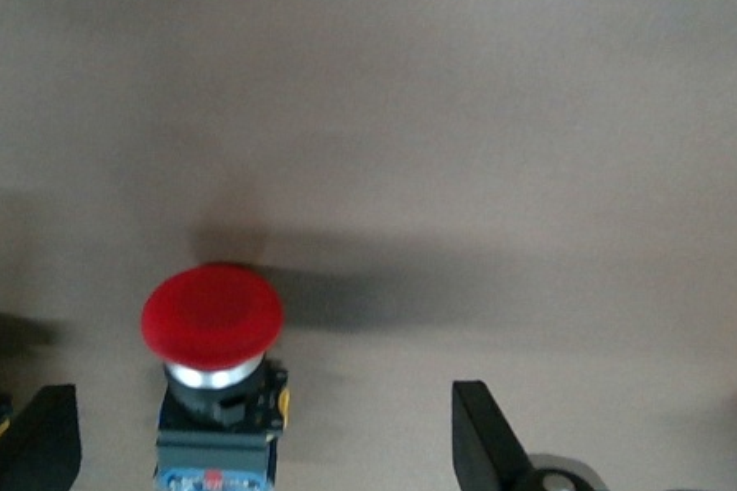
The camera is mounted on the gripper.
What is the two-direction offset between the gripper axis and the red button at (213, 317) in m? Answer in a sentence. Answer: The move is 0.015 metres left and 0.016 metres up.
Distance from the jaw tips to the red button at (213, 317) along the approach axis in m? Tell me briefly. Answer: 0.013 metres.
